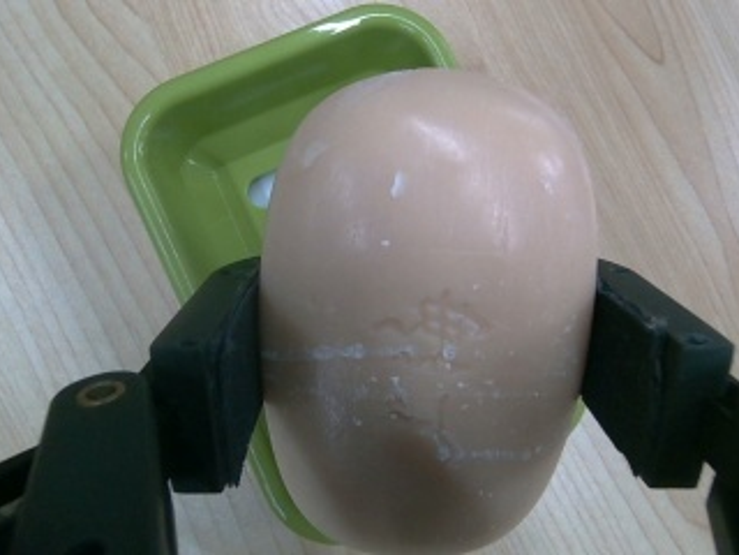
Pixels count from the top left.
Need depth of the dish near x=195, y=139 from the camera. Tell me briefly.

In camera coordinates, the dish near x=195, y=139 has a depth of 14.6cm.

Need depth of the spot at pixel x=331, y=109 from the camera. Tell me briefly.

In camera coordinates, the spot at pixel x=331, y=109 has a depth of 7.3cm.

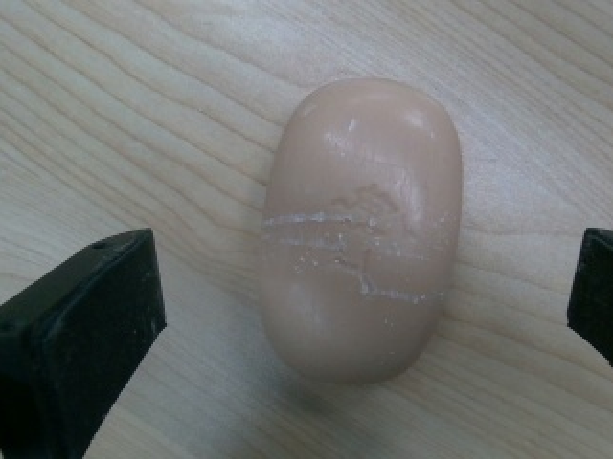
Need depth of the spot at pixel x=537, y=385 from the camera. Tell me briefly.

In camera coordinates, the spot at pixel x=537, y=385 has a depth of 13.6cm.

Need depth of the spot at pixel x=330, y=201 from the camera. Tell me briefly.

In camera coordinates, the spot at pixel x=330, y=201 has a depth of 11.4cm.

